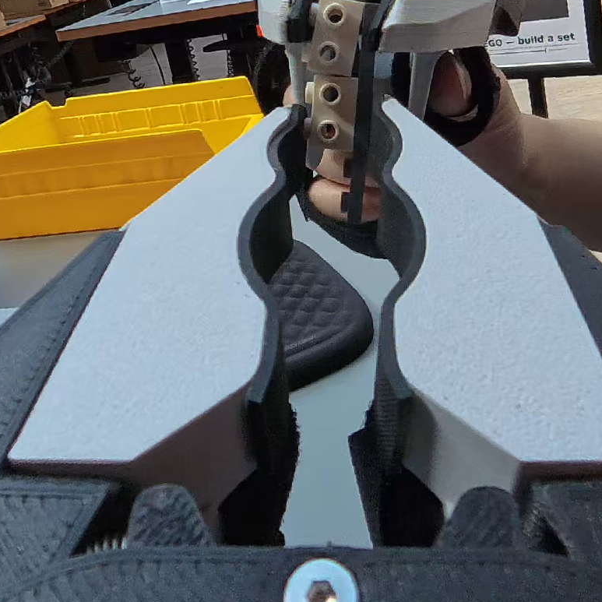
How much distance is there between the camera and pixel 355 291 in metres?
0.470

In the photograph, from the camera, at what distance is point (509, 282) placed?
8.5 centimetres

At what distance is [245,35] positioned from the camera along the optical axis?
184.1 cm

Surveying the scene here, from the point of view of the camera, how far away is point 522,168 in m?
0.315

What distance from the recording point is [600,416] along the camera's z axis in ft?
0.232

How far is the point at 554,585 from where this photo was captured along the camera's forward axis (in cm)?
5.6

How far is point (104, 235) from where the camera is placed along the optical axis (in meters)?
0.095

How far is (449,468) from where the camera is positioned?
74mm
